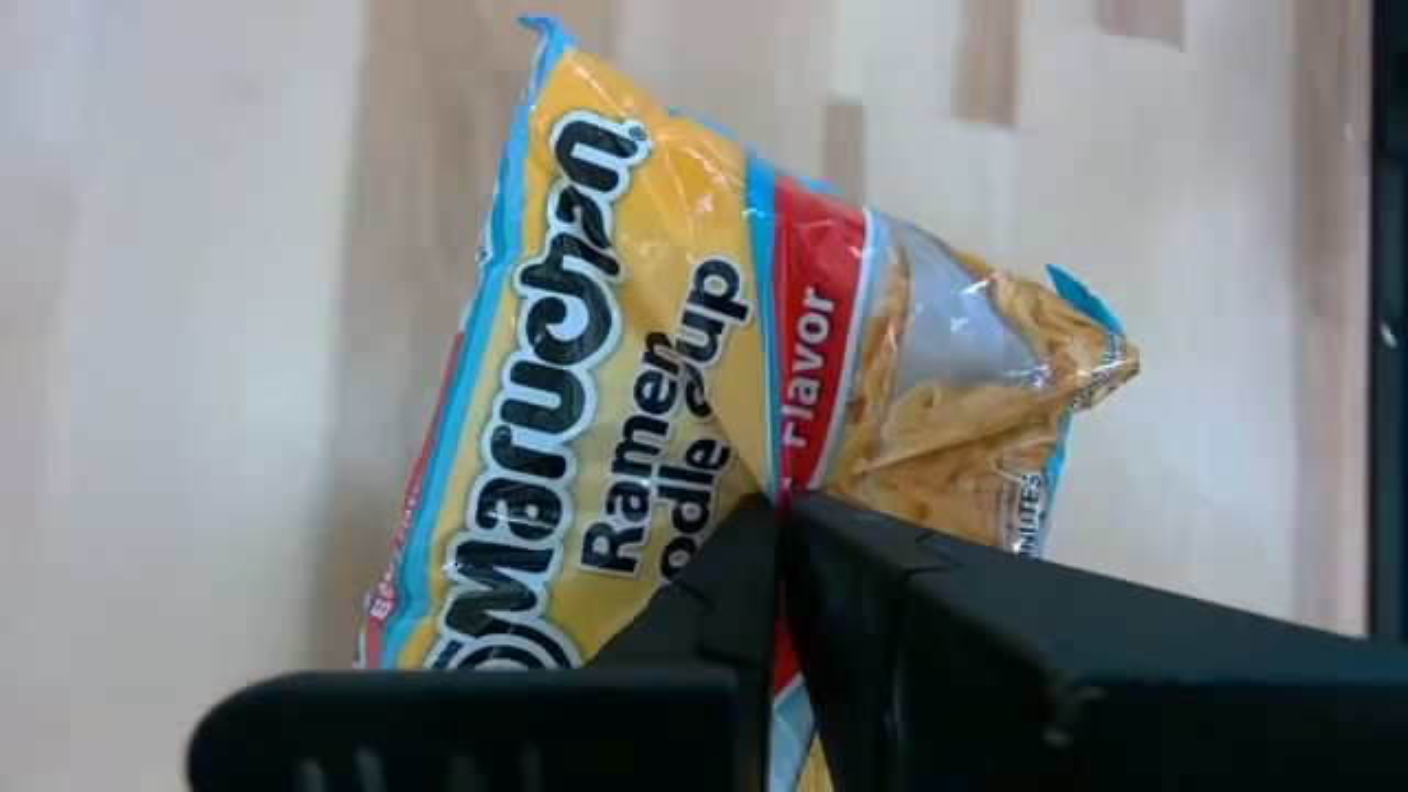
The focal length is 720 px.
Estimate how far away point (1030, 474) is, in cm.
10.9
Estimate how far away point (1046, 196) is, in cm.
13.5
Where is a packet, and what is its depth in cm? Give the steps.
Position in the image: (731, 339)
Edges: (455, 342), (1048, 502)
Apparent size = sqrt((1048 - 455)**2 + (502 - 342)**2) = 614 px
True size ~ 9.0 cm
Depth = focal length * true size / apparent size = 720 * 9.0 / 614 = 10.6 cm
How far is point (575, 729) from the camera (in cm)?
3.5
